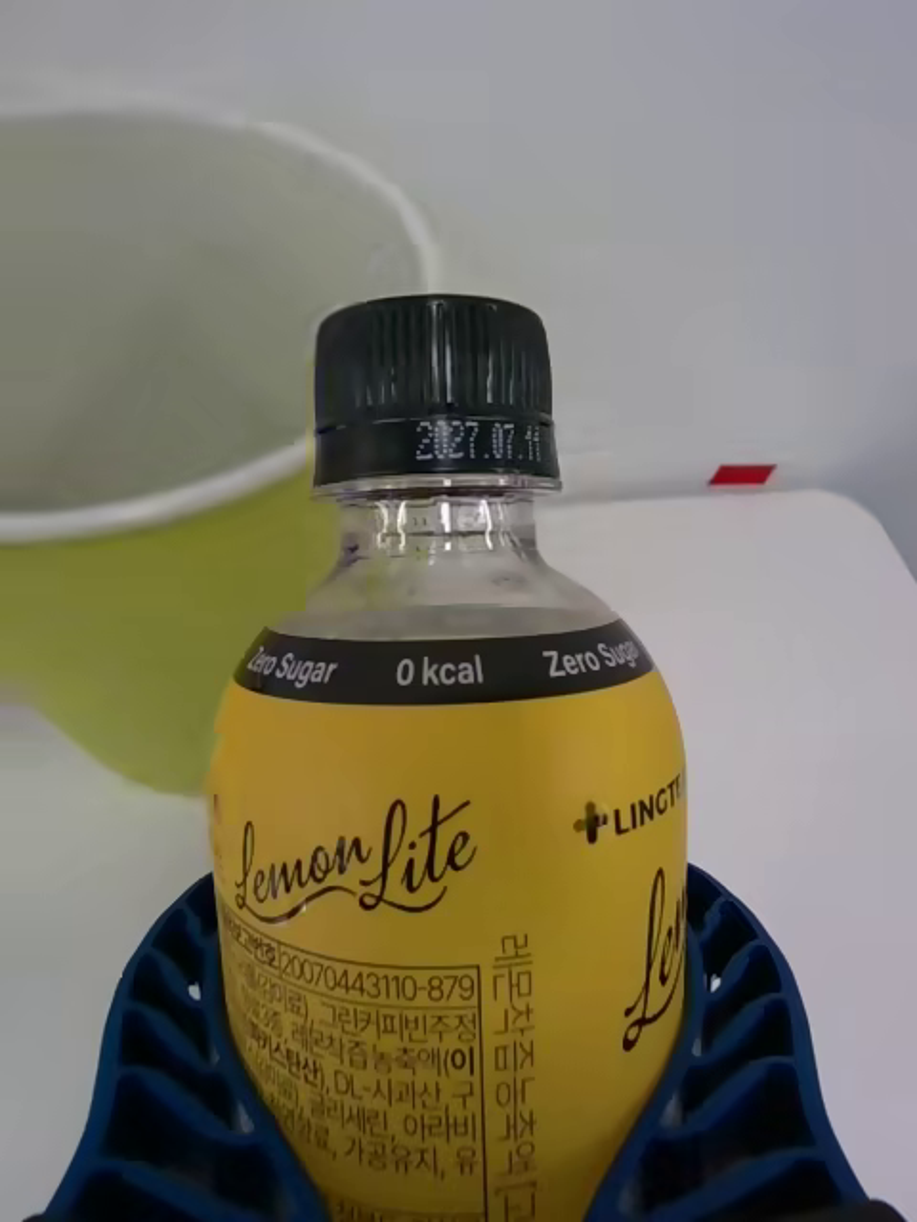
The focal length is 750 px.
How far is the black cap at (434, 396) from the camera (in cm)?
12.9
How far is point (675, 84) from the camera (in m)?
0.283
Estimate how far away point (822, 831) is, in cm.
37.9
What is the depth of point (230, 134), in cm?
26.9
